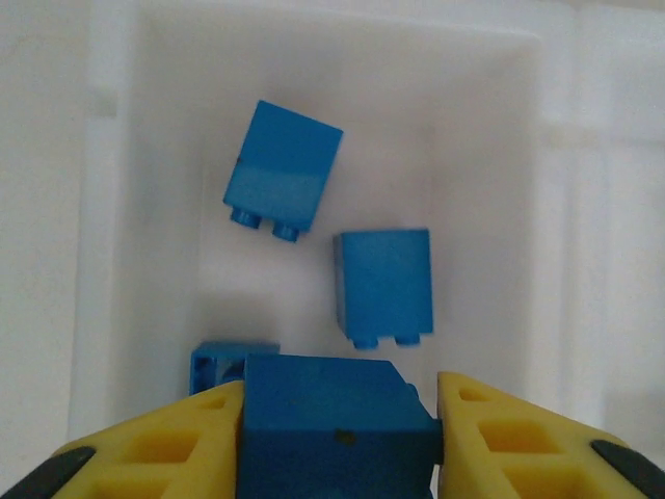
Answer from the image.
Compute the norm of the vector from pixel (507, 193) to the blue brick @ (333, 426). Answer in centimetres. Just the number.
8.1
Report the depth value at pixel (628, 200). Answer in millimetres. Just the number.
188
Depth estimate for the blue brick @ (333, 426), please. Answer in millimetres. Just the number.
72
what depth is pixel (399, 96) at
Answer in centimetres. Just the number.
14.2
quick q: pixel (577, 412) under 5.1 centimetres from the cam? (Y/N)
N
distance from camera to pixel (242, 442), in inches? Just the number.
2.8
